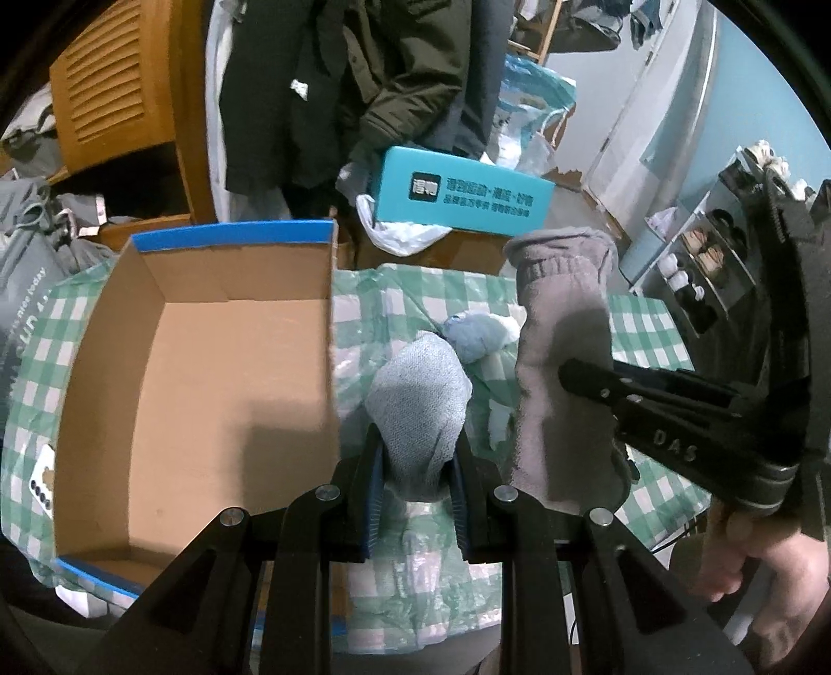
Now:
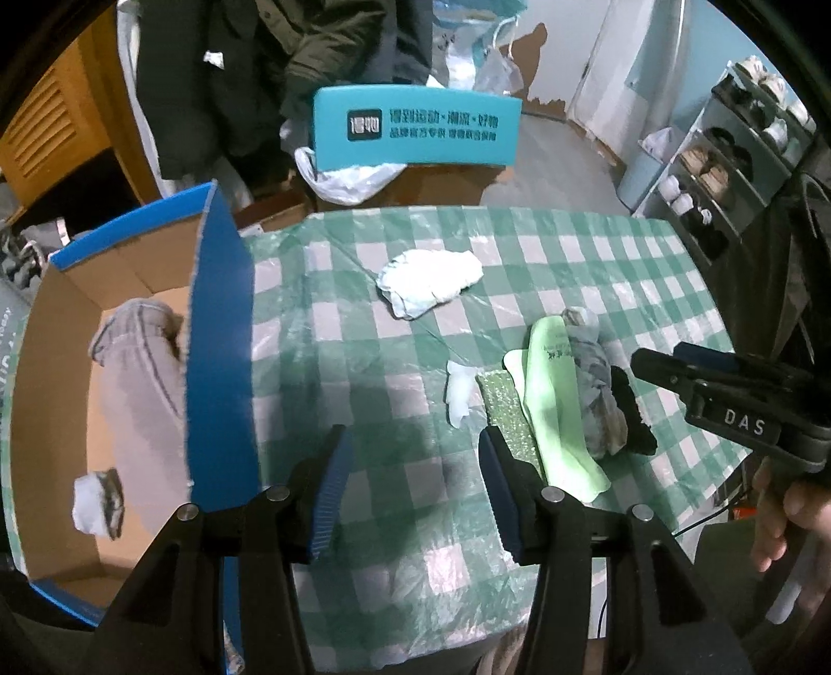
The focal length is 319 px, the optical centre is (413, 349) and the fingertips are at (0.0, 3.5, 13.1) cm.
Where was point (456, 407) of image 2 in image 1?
[494, 434]
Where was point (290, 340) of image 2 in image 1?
[371, 367]
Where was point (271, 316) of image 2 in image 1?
[352, 344]
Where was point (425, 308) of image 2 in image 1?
[477, 357]
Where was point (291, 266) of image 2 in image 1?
[369, 305]
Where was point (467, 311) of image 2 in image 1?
[503, 363]
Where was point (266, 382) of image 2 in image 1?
[347, 398]
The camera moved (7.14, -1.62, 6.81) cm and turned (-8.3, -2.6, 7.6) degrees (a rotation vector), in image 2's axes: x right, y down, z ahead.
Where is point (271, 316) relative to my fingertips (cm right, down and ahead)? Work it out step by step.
Same point in image 1: (352, 344)
Lens distortion: too large to triangulate
Estimated depth ≈ 25.8 cm
Right of the camera ≈ -12.4 cm
Down from the camera ≈ -2.9 cm
Offset = (right, down, depth) − fingertips = (-12.4, -2.9, 25.8) − (0.0, 3.5, 13.1) = (-12.4, -6.4, 12.7) cm
Between the fingers? no
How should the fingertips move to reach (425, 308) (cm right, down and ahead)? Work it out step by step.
Same point in image 1: (477, 357)
Lens distortion: small
Corrected for the turn = (477, 357) rotated by (8.3, 2.6, -7.6) degrees = (490, 301)
Parallax in x = 490 − 425 = 65 px
Pixels from centre = 490 − 413 = 77 px
Depth = (focal length × move right − pixels from centre × move ahead) / parallax = (319 × 7.14 − 77 × 6.81) / 65 = (2277.66 − 524.37) / 65 = 1753.29 / 65 = 27.0 cm
Right of the camera = (x − centre x) × depth / focal length = (425 − 413) × 27.0 / 319 = 1.0 cm
Down from the camera = (y − centre y) × depth / focal length = (308 − 349) × 27.0 / 319 = -3.5 cm
Offset = (right, down, depth) − fingertips = (1.0, -3.5, 27.0) − (0.0, 3.5, 13.1) = (1.0, -7.0, 13.9) cm
Between the fingers? no
